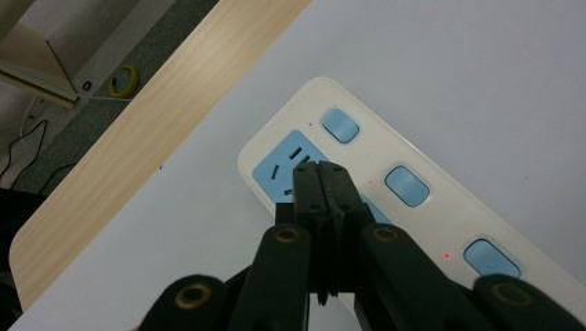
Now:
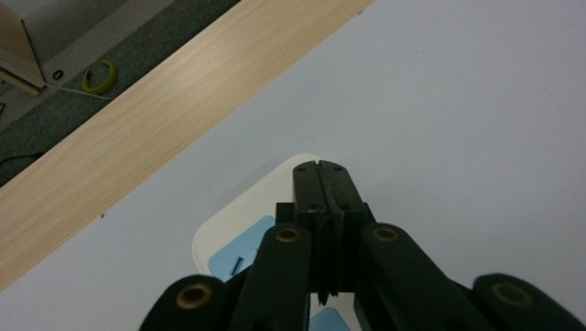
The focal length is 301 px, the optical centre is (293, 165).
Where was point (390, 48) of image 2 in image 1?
out of view
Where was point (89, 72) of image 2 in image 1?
[113, 78]
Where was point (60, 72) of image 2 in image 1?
[88, 83]
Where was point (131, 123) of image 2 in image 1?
[169, 95]
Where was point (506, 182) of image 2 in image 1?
[496, 77]
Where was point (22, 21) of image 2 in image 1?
[47, 41]
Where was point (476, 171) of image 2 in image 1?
[468, 73]
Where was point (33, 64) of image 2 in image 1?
[64, 79]
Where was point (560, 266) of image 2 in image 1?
[546, 137]
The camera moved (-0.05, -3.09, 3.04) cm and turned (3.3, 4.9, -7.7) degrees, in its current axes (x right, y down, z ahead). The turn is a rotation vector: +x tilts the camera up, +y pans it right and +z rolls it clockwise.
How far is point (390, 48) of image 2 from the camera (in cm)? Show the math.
In image 1: out of view, so can't triangulate
Depth by eye ~ 17.4 cm
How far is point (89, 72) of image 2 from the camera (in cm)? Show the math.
In image 1: (113, 78)
Lens distortion: small
With the camera's turn undone = (113, 78) rotated by (-3.3, -4.9, 7.7) degrees = (93, 66)
Disparity in y = 66 - 72 = -6 px, too small to triangulate
Depth by eye ~ 127.6 cm
